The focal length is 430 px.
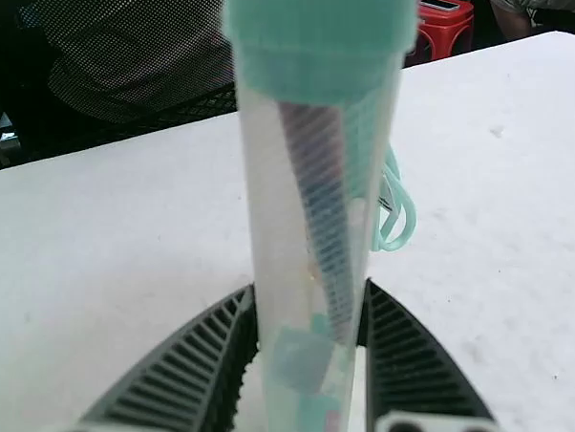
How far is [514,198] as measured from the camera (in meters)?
0.305

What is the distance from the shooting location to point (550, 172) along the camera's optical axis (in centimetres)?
32.1

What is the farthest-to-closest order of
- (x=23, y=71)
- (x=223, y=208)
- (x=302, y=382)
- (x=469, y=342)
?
(x=23, y=71)
(x=223, y=208)
(x=469, y=342)
(x=302, y=382)

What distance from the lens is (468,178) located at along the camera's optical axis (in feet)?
1.067

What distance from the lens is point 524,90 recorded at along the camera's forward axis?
0.411 metres

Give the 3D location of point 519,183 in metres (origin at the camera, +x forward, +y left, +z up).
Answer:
(0.316, -0.168, 0.023)

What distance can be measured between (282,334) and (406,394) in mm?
36

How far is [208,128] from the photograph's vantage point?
0.417 metres

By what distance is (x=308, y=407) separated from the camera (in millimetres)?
123

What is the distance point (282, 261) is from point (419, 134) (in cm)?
31.0

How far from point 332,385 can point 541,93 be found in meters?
0.397

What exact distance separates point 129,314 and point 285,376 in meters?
0.176

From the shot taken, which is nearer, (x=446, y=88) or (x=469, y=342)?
(x=469, y=342)

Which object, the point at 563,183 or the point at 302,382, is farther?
the point at 563,183

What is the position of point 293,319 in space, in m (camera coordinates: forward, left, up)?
(0.106, -0.002, -0.025)

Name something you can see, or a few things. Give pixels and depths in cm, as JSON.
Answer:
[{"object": "white table", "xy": [93, 269], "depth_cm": 29.6}, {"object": "pouch", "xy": [311, 221], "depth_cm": 8.9}]

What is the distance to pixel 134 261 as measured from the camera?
297 mm

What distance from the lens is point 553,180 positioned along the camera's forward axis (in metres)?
0.315
